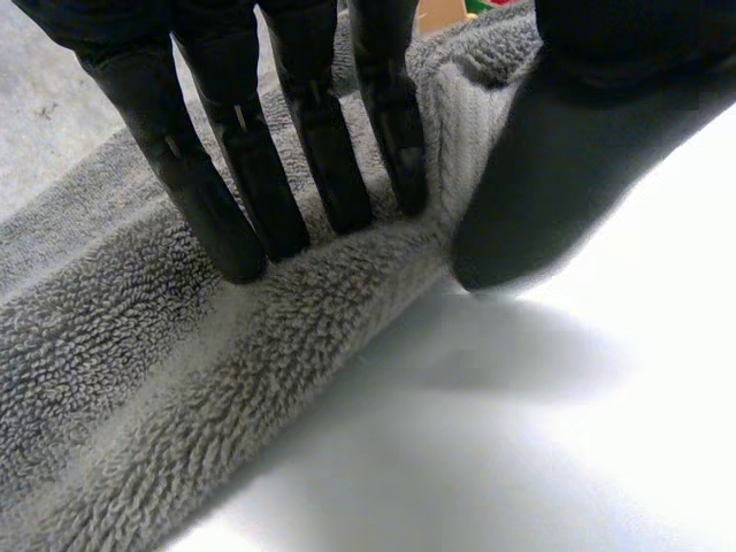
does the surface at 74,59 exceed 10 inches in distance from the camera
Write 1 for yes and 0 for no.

1

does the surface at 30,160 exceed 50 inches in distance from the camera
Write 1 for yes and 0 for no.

0

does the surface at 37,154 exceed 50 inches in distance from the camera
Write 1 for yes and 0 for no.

0

